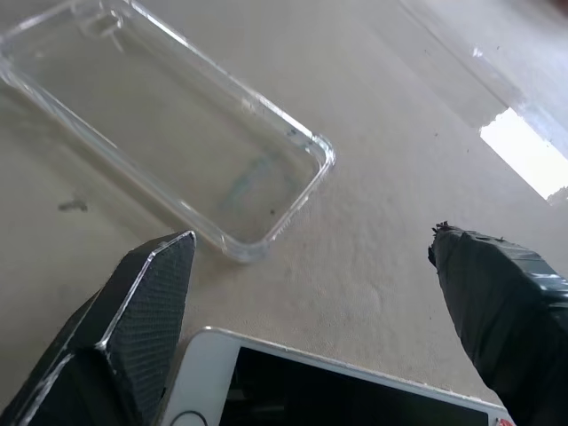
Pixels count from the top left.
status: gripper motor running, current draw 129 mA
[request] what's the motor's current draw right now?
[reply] the motor is drawing 129 mA.
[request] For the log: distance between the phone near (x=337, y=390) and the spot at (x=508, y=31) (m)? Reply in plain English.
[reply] 0.260 metres
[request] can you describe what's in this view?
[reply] a clear plastic phone case is lying on a plain greyish surface, with part of a white phone with a dark screen at the bottom edge. two black gripper fingers reach in from the lower left and the right. there's a bright patch of reflected light near the right edge.
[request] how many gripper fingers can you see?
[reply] there are two gripper fingers in view.
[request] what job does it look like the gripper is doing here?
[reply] maybe putting a phone in its case
